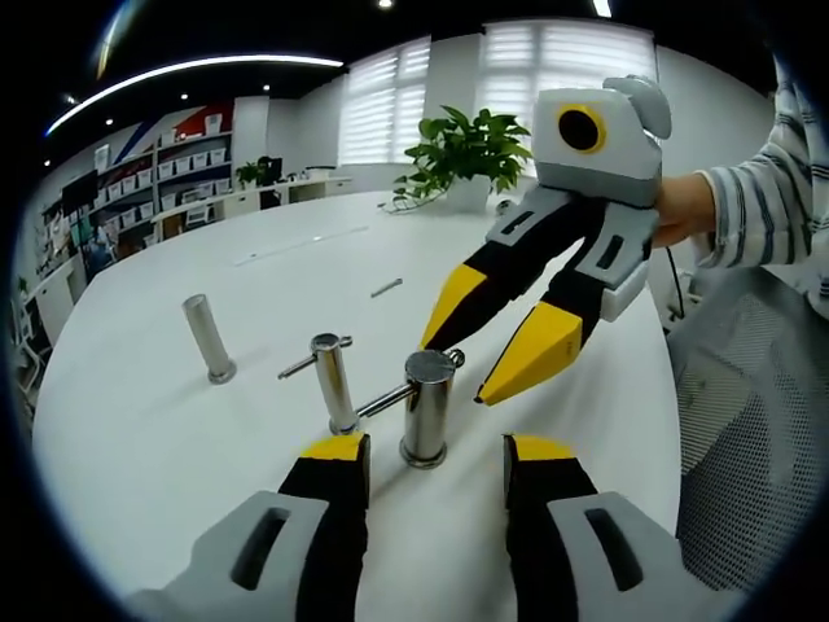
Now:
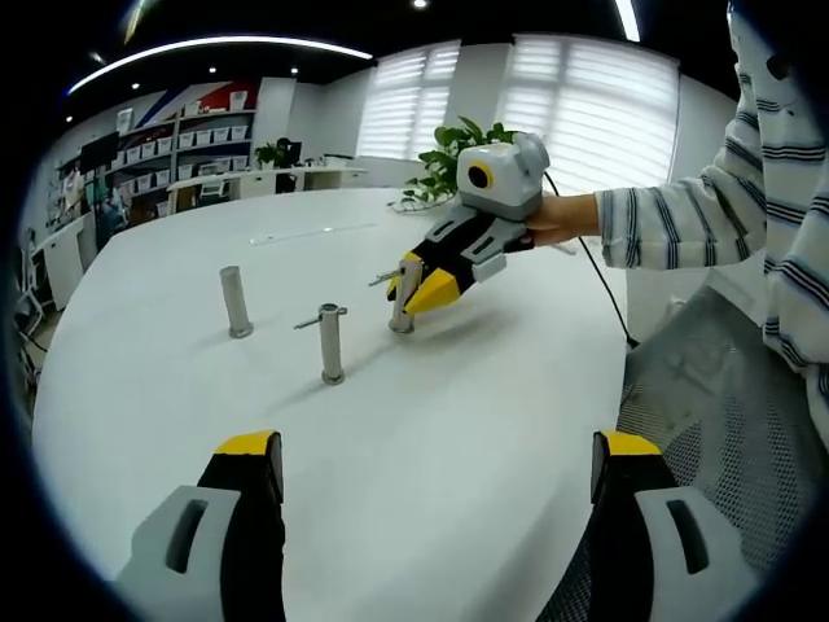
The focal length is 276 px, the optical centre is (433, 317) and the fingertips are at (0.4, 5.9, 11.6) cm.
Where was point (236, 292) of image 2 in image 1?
[205, 326]
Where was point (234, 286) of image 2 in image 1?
[202, 319]
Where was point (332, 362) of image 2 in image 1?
[339, 410]
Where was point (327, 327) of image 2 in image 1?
[324, 368]
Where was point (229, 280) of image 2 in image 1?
[195, 313]
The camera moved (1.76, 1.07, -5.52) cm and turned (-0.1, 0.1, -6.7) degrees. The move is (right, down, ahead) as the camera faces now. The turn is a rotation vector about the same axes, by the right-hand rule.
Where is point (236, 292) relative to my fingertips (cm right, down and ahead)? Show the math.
Match in image 1: (205, 326)
Lens distortion: too large to triangulate
Estimated depth: about 19.6 cm
Right of the camera: about -17.3 cm
Down from the camera: about -2.2 cm
Offset = (right, down, depth) - fingertips = (-17.3, -2.2, 19.6) - (0.4, 5.9, 11.6) = (-17.7, -8.1, 8.0) cm
Would closing now pinch that exact spot? no
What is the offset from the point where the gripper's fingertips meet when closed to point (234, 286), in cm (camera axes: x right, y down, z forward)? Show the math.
Match in image 1: (202, 319)
Lens distortion: too large to triangulate
Estimated depth: about 19.3 cm
Right of the camera: about -17.3 cm
Down from the camera: about -2.7 cm
Offset = (right, down, depth) - fingertips = (-17.3, -2.7, 19.3) - (0.4, 5.9, 11.6) = (-17.7, -8.6, 7.7) cm
Would closing now pinch that exact spot? no
